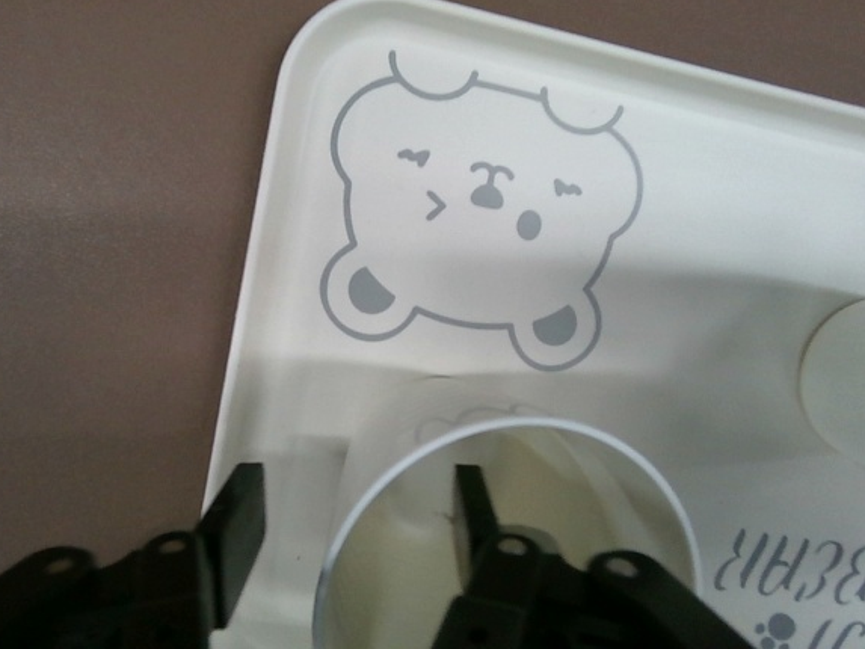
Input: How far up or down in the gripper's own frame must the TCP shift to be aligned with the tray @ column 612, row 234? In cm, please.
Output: up 7.9 centimeters
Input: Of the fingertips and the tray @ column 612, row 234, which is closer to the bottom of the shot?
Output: the fingertips
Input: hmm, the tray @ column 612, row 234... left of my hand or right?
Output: right
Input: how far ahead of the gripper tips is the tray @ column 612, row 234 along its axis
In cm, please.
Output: approx. 3.7 centimeters
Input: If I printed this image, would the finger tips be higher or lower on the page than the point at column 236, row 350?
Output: lower
